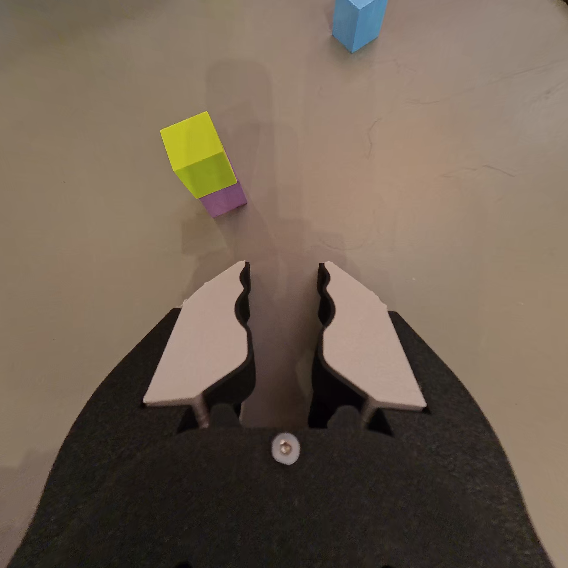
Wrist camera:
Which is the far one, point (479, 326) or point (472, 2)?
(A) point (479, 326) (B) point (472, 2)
B
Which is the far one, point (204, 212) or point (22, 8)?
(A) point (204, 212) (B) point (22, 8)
B
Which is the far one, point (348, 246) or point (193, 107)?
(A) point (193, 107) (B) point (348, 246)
A
